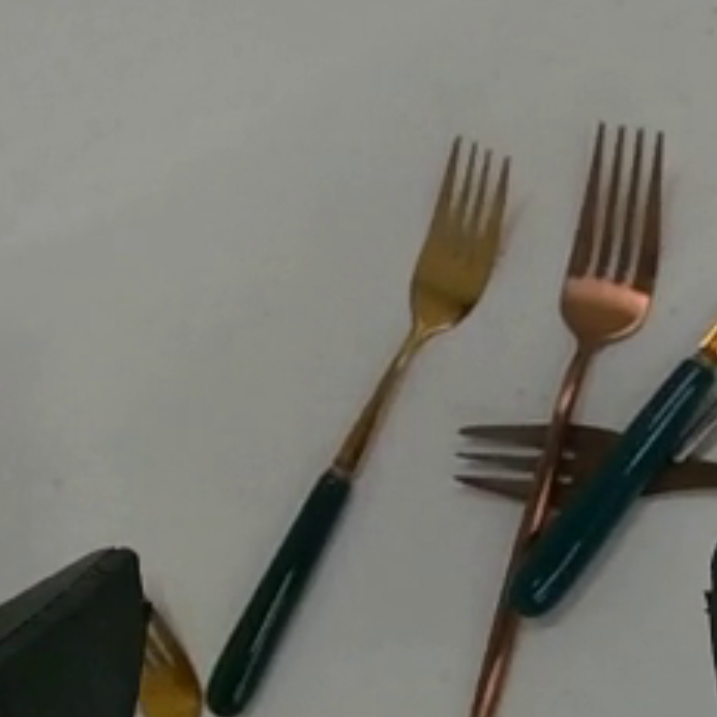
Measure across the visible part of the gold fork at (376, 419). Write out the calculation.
Actual span ≈ 18.6 cm
Opposite edges: (244, 709), (495, 159)
Span in pixels = sqrt((495 - 244)^2 + (709 - 159)^2) = 605 px
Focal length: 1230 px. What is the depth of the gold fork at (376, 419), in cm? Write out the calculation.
Depth = focal length * actual span / span in pixels = 1230 * 18.6 / 605 = 37.8 cm
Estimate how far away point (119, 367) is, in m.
0.42
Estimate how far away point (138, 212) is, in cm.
42.3
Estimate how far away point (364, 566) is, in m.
0.37
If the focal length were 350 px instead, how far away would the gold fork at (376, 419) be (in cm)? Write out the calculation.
Depth = focal length * actual span / span in pixels = 350 * 18.6 / 605 = 10.8 cm
